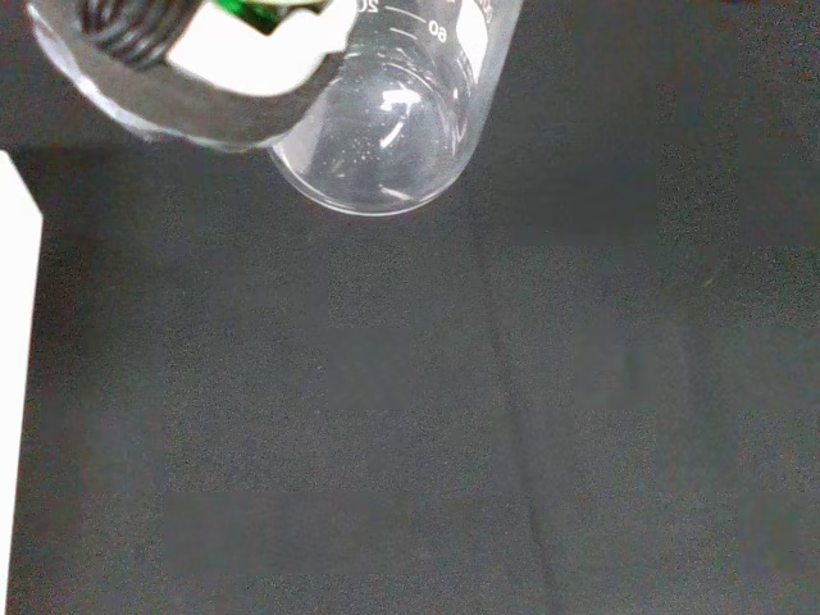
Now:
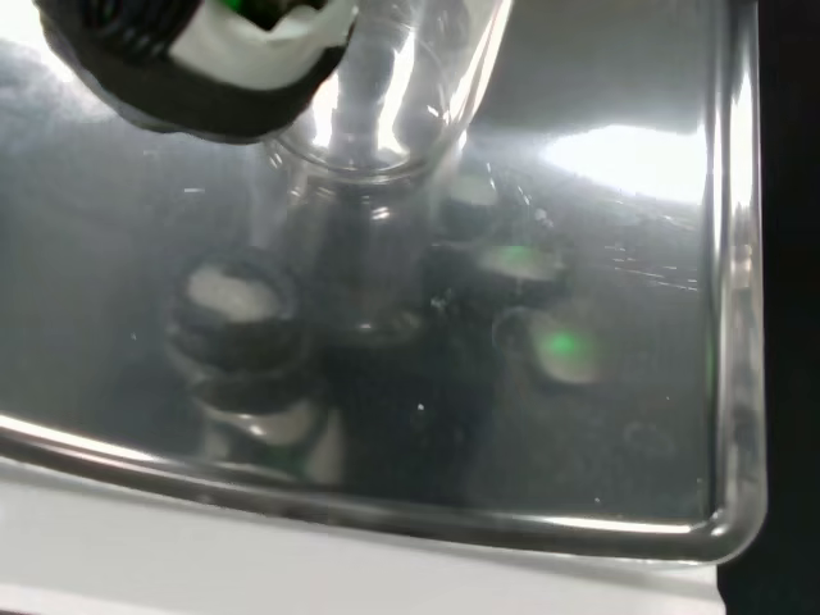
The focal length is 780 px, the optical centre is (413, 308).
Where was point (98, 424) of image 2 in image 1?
out of view
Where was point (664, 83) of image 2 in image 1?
out of view
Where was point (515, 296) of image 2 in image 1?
out of view
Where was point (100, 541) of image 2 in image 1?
out of view
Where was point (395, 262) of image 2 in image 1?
out of view
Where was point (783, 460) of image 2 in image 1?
out of view
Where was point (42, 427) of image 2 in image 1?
out of view
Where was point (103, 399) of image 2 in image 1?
out of view
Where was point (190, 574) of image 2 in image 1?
out of view
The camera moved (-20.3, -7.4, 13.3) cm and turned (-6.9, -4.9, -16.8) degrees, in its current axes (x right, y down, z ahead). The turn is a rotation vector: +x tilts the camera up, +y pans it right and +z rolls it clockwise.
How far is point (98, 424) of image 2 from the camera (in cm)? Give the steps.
Same point in image 1: out of view, so can't triangulate
Estimated depth ≈ 13.9 cm
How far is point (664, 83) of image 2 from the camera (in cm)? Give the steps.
Same point in image 1: out of view, so can't triangulate
Estimated depth ≈ 18.4 cm
